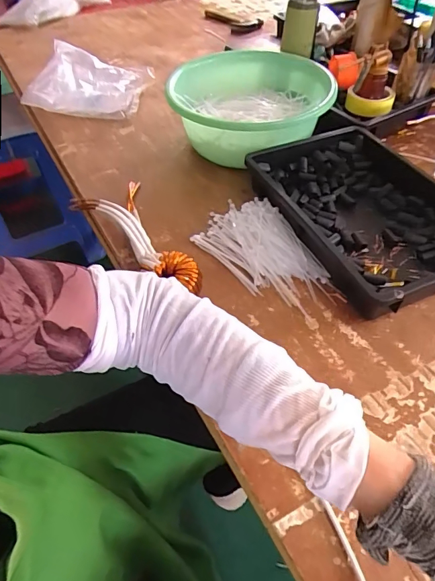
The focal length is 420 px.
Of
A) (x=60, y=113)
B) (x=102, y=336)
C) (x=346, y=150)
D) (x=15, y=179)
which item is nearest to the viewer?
(x=102, y=336)

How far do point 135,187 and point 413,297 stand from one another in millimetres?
506

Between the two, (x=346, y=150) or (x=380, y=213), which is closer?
(x=380, y=213)

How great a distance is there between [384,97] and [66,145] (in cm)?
66.4

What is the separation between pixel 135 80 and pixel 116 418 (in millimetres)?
789

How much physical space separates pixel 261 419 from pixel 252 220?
1.435 feet

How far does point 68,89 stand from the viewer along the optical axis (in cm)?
92.3

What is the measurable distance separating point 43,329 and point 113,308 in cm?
5.4

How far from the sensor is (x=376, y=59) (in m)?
0.78

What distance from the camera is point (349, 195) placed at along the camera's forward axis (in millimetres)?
717

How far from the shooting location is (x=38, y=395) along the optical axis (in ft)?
2.02

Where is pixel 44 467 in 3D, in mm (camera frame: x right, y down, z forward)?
(-198, 203, 476)

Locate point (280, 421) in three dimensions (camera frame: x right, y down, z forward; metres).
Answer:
(0.040, 0.084, 0.268)

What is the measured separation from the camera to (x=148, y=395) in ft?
2.03

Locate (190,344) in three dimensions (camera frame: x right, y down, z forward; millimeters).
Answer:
(-20, 39, 302)

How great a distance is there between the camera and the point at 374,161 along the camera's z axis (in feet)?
2.45

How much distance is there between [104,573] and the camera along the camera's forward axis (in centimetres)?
47.8

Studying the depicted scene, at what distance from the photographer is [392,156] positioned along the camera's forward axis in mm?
739

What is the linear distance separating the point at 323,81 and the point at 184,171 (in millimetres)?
319

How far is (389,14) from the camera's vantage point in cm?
108.3

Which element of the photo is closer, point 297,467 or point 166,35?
point 297,467

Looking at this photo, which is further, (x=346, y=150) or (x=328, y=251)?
(x=346, y=150)

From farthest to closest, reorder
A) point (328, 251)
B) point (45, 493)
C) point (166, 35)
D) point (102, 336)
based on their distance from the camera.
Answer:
point (166, 35)
point (328, 251)
point (45, 493)
point (102, 336)
